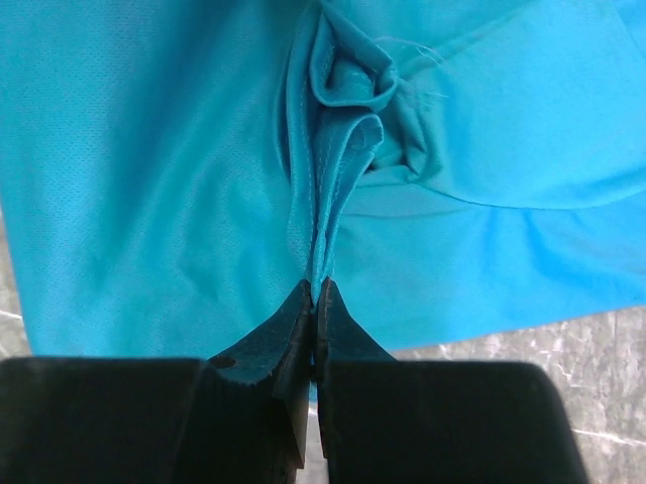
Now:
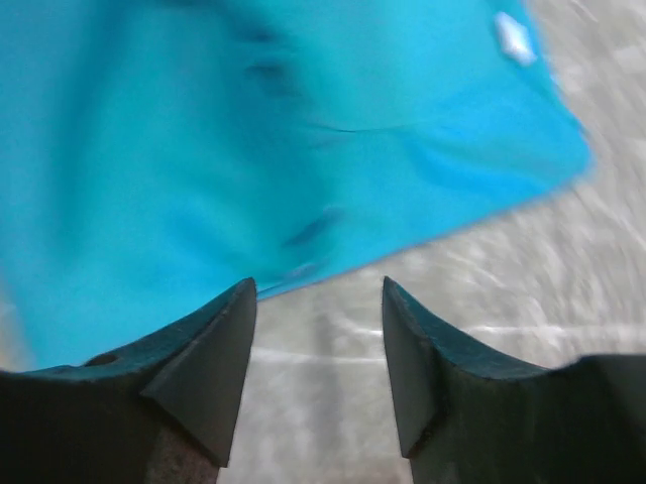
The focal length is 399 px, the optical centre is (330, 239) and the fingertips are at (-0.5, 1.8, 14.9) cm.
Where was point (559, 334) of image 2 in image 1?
[615, 444]
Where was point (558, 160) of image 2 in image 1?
out of view
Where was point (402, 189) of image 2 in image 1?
[506, 271]
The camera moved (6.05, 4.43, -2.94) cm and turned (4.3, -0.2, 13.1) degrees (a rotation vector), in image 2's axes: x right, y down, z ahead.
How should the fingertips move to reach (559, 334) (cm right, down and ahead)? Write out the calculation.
Match in image 1: (615, 444)
Lens distortion: small
Corrected for the turn = (615, 444) rotated by (-4.3, 0.2, -13.1) degrees = (672, 409)
Parallax in x = 672 − 559 = 113 px
Pixels from centre = 672 − 330 = 342 px
Depth = (focal length × move right − pixels from centre × move ahead) ÷ parallax = (399 × 6.05 − 342 × (-2.94)) ÷ 113 = (2413.95 − (-1005.48)) ÷ 113 = 3419.43 ÷ 113 = 30.3 cm
Right of the camera ≈ 17.6 cm
Down from the camera ≈ 7.3 cm
From the fingertips = (right, down, depth) − fingertips = (17.6, 7.3, 30.3) − (-0.5, 1.8, 14.9) = (18.1, 5.5, 15.4) cm
Between the fingers? no
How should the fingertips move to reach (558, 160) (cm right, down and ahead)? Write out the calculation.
Match in image 1: out of view, so can't triangulate
Depth by eye ≈ 28.3 cm
Right of the camera ≈ 16.4 cm
Down from the camera ≈ -5.7 cm
From the fingertips = (right, down, depth) − fingertips = (16.4, -5.7, 28.3) − (-0.5, 1.8, 14.9) = (16.9, -7.5, 13.4) cm
Between the fingers? no
